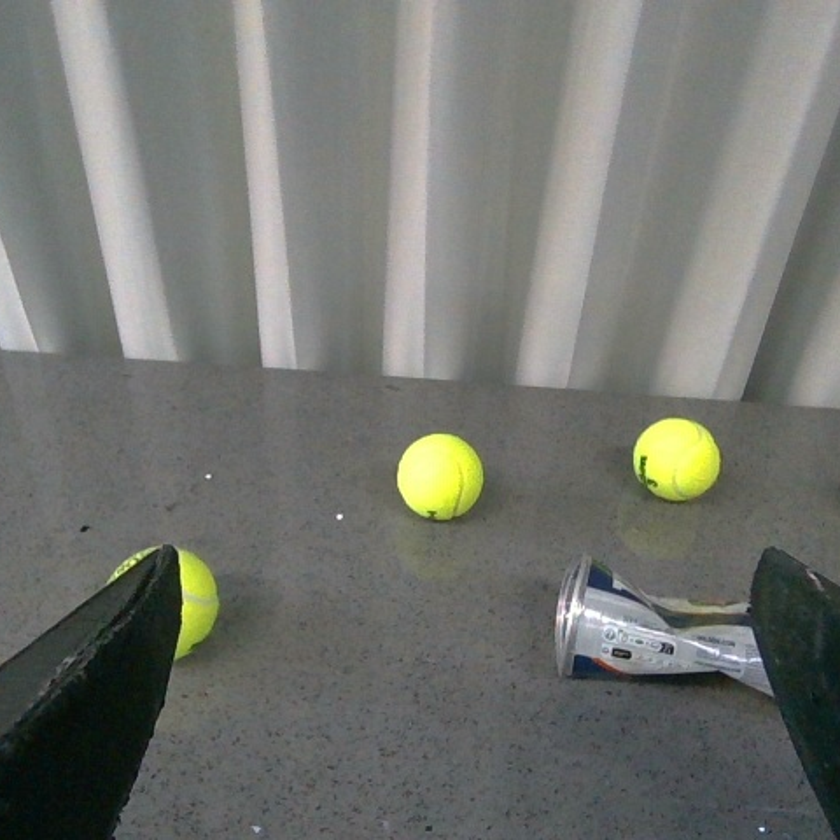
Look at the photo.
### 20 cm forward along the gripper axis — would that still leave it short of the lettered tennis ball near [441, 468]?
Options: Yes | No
Yes

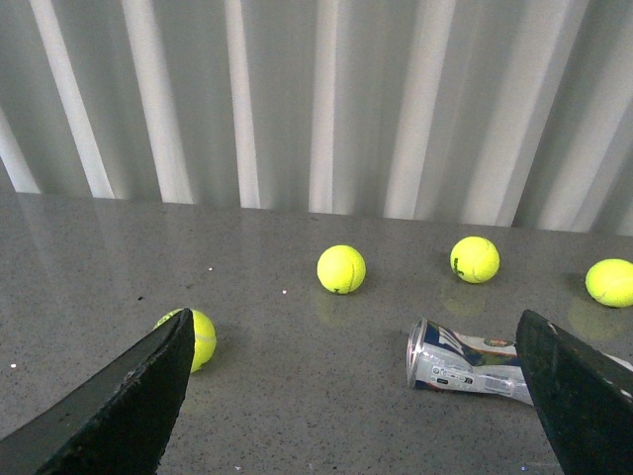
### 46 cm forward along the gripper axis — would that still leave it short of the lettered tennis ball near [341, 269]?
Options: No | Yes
No

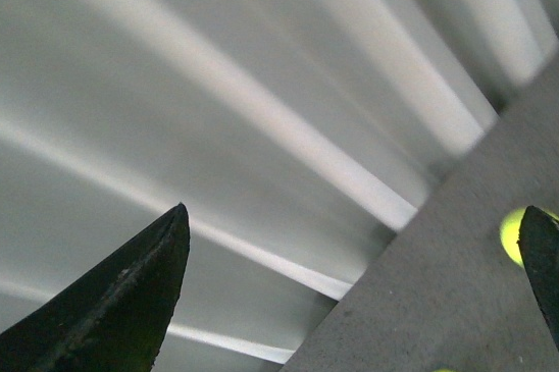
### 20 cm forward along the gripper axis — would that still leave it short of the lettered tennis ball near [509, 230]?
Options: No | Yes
Yes

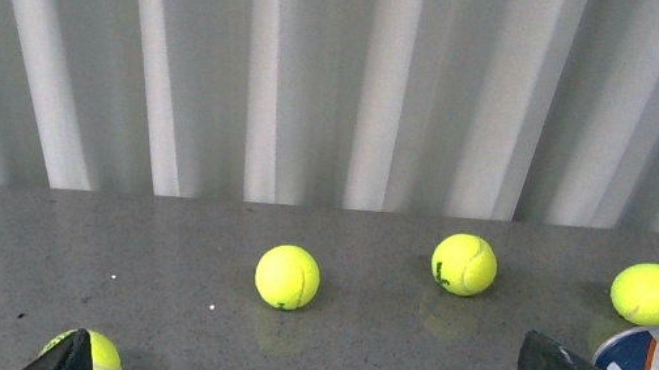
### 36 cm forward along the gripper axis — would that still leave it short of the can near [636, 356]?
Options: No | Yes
No

